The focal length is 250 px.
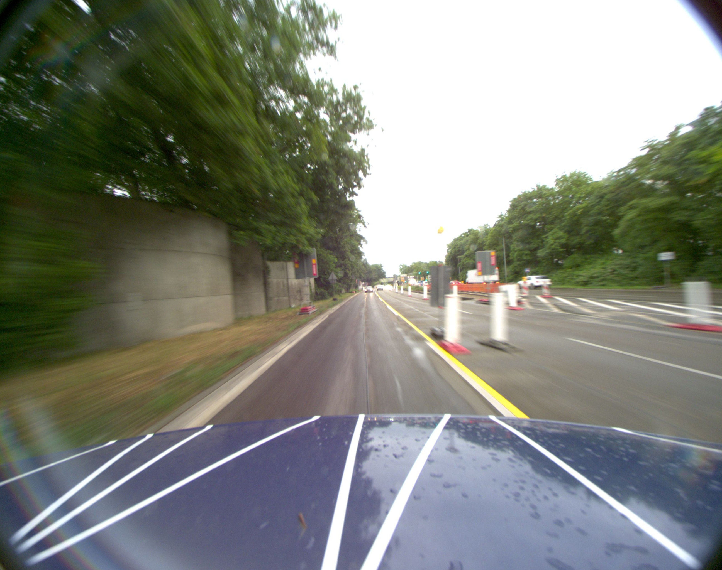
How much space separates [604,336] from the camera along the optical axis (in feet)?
23.0

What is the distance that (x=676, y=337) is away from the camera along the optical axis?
21.7 feet

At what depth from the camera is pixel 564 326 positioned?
8796 millimetres

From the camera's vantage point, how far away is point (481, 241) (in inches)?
2454

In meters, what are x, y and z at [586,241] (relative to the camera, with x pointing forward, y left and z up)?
(33.01, -29.22, 5.99)

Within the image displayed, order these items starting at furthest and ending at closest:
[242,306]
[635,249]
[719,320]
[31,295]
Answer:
[635,249] > [242,306] > [719,320] > [31,295]

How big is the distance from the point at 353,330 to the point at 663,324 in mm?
10104

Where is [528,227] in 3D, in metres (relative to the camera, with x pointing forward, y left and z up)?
(42.26, -27.74, 10.08)

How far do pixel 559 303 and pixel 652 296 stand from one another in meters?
7.29

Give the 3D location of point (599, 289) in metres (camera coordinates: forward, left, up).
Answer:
(26.05, -24.37, -0.16)

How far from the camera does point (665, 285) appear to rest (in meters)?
21.9

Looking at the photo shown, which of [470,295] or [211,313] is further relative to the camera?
[470,295]

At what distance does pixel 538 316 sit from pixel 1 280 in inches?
603

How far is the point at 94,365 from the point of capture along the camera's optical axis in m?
5.47

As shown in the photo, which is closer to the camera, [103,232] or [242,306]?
[103,232]

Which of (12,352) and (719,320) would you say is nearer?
(12,352)

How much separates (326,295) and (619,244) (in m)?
34.9

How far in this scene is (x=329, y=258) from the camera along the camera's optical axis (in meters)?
32.7

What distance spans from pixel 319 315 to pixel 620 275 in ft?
102

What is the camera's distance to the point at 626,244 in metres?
28.8

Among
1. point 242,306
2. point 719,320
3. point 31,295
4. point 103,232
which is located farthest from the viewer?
point 242,306

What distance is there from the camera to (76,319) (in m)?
4.61

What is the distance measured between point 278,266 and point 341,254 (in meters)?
21.9
